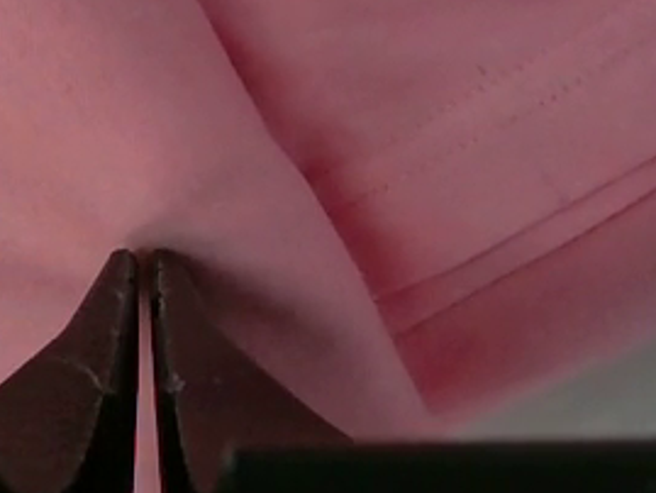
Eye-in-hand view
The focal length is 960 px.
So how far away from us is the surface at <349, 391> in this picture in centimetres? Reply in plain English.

About 15.2 centimetres from the camera.

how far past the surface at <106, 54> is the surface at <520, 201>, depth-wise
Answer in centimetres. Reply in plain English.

The surface at <520, 201> is farther by 2.7 centimetres.

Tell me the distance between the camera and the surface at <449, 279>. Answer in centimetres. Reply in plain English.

Close to 16.6 centimetres.

